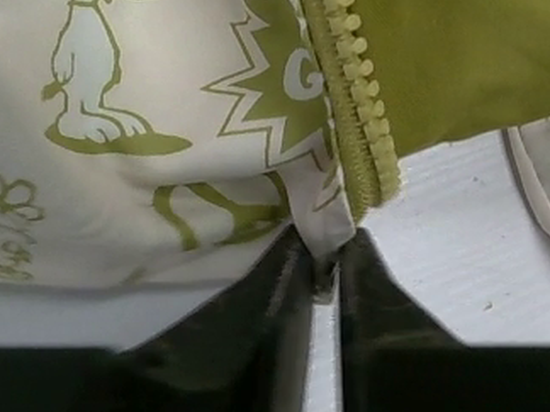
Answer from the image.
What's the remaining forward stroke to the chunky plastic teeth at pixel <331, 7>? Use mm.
12
